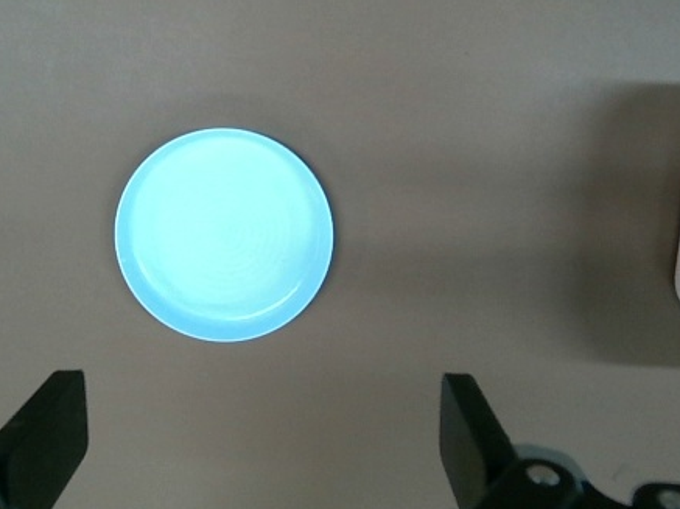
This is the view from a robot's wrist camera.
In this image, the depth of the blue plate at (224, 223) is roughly 530 millimeters.
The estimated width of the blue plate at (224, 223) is 185 millimeters.
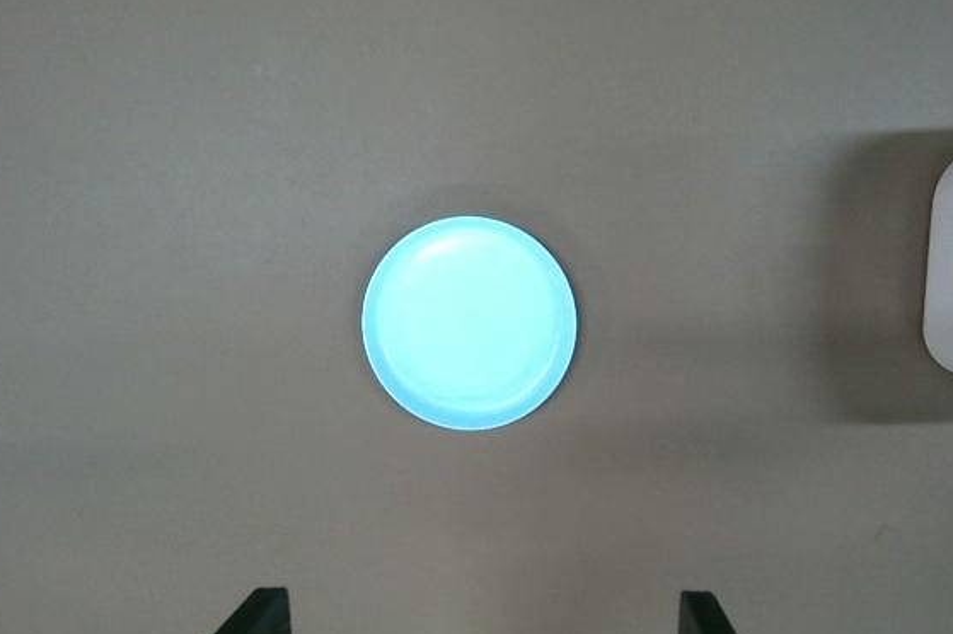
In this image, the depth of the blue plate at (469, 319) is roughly 588 millimeters.
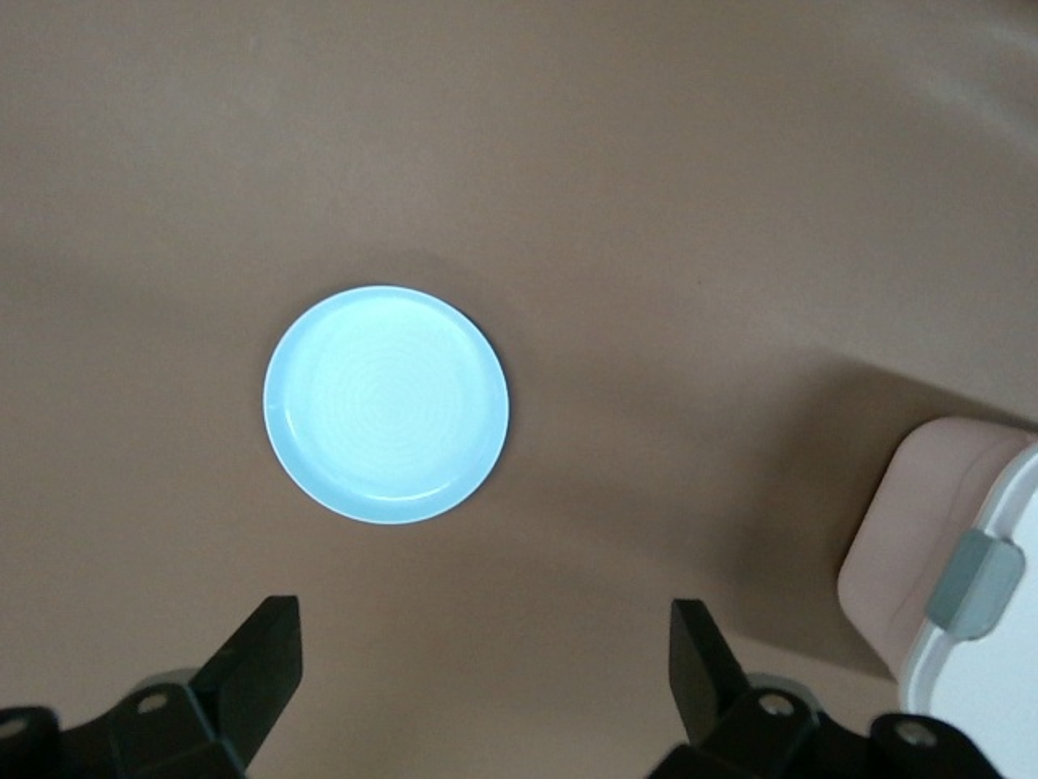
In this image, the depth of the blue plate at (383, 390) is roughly 494 millimeters.
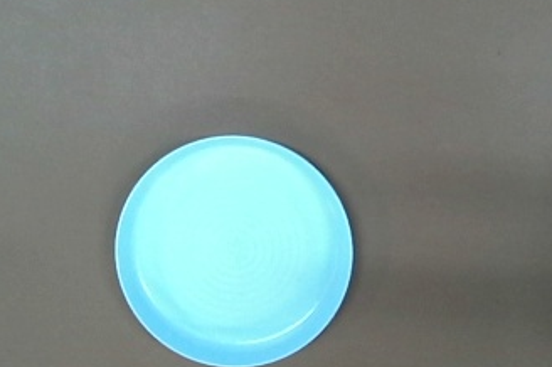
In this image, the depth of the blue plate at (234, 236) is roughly 526 millimeters.
